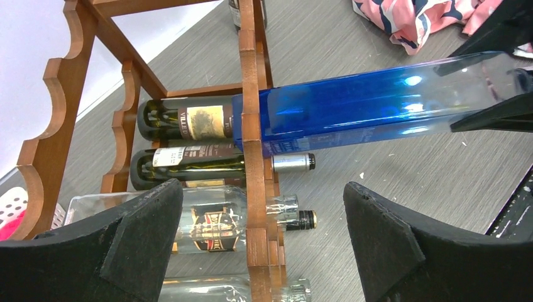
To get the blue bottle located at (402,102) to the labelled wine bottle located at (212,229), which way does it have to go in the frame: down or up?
Down.

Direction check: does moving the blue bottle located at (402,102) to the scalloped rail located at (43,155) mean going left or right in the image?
Left.

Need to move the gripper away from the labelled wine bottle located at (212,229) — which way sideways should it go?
Right.

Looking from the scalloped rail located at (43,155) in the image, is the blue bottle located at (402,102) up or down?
Up.

